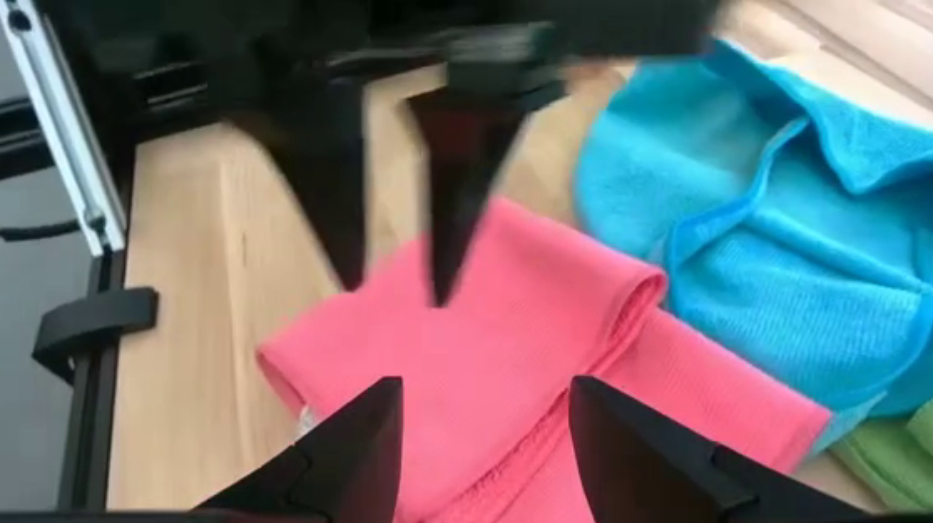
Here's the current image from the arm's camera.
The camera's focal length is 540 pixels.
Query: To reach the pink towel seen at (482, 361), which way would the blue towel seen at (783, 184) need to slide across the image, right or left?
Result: left
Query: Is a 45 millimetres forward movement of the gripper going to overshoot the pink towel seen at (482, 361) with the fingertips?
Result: no
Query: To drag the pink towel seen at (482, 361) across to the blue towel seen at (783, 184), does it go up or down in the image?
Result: up
